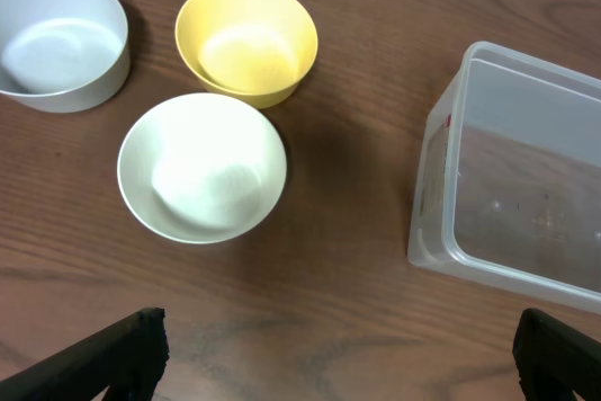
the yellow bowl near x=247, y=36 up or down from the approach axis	up
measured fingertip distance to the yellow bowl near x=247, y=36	13 inches
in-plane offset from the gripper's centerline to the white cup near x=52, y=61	left by 10 inches and up by 2 inches
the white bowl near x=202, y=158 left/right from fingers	left by 4 inches
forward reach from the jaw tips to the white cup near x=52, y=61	10 inches
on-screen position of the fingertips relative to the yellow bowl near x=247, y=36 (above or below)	below
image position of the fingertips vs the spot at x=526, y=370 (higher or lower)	higher
